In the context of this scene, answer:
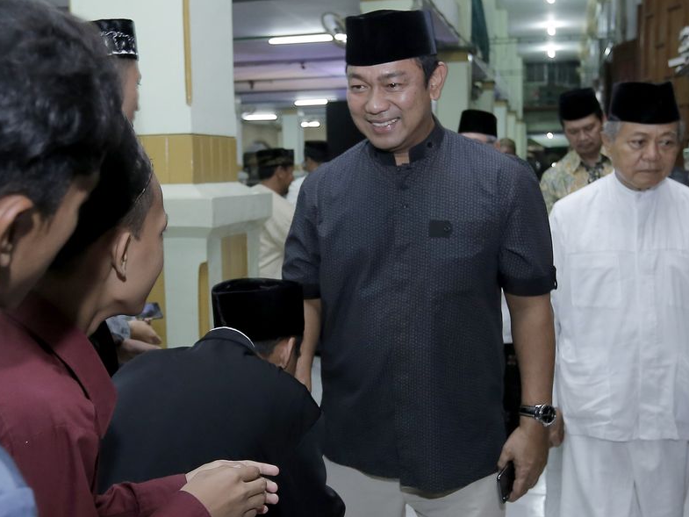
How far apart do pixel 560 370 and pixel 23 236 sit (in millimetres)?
1908

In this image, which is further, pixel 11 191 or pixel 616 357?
pixel 616 357

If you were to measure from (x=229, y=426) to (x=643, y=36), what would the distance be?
5.40 metres

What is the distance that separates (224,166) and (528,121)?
27.6 m

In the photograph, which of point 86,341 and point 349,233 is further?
point 349,233

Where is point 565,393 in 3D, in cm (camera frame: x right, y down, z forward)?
(68, 41, 216)

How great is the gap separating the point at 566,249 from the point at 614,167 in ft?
1.02

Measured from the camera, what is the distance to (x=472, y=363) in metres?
1.64

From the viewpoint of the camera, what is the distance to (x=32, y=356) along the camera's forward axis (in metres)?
0.79

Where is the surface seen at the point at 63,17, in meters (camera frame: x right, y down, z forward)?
(-0.22, -0.19, 0.57)

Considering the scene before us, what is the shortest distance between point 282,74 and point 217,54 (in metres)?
11.6

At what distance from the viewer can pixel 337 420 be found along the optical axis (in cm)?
175

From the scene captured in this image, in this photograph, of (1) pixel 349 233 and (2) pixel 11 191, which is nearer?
(2) pixel 11 191

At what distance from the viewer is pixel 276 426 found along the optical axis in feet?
4.15

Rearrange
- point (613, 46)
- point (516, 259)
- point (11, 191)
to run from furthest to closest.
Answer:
point (613, 46)
point (516, 259)
point (11, 191)

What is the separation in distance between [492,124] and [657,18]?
5.02ft

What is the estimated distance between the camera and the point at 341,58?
39.6 ft

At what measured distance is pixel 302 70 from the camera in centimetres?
1346

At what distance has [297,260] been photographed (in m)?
1.80

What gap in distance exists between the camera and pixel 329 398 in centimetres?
178

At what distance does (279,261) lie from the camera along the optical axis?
5414 millimetres

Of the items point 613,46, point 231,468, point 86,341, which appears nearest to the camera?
point 86,341

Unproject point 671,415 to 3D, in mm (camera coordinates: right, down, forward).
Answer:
(966, 464, 2059)
